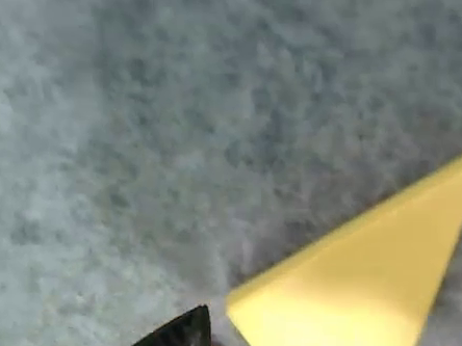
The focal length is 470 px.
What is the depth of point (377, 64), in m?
0.103
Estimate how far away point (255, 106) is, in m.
0.111
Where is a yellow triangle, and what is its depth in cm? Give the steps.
Pixel: (334, 317)
Opposite edges: (278, 264), (425, 320)
Span in pixels = sqrt((425 - 278)^2 + (320 - 264)^2) = 157 px
Physical span ≈ 3.8 cm
Depth = focal length * physical span / span in pixels = 470 * 3.8 / 157 = 11.4 cm
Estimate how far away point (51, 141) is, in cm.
12.2
